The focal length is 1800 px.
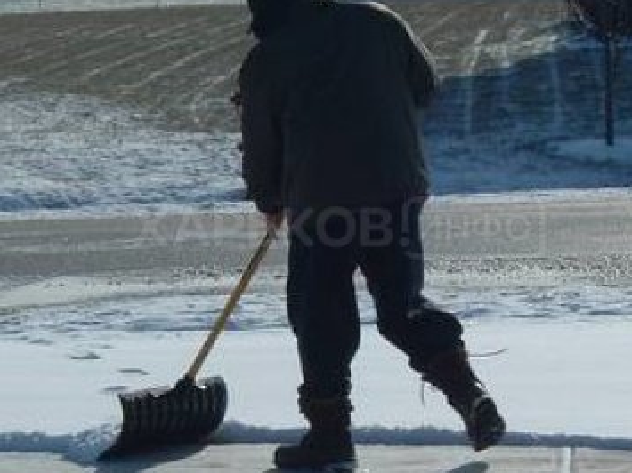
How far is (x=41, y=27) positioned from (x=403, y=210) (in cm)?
3010

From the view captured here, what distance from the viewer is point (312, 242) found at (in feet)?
20.6

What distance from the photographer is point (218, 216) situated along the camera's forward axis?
16574mm

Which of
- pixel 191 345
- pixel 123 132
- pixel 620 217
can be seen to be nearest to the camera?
pixel 191 345

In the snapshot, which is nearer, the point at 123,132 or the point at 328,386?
the point at 328,386

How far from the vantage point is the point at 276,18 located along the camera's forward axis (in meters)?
6.40

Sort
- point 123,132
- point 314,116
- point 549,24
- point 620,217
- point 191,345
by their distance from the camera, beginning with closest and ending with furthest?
1. point 314,116
2. point 191,345
3. point 620,217
4. point 123,132
5. point 549,24

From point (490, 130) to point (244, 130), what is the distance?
15314mm

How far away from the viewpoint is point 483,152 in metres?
20.4

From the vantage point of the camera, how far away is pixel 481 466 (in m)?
6.19

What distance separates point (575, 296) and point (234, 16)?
85.3 ft

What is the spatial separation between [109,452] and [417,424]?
1.14m

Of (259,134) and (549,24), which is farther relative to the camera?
(549,24)

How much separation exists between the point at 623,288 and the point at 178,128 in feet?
40.3

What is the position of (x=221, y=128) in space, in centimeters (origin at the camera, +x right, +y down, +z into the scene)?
(-116, -133, 2226)

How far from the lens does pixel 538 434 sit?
6.49m

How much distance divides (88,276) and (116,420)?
18.8 feet

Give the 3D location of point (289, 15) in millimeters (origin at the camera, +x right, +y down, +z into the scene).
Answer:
(-95, -786, 6388)

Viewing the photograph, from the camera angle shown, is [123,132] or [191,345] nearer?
[191,345]

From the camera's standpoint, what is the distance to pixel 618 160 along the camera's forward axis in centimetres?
1963

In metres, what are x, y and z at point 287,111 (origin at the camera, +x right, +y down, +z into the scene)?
(-0.10, -0.44, 6.29)

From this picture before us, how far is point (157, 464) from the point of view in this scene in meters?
6.46

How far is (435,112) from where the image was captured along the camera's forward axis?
22804 mm
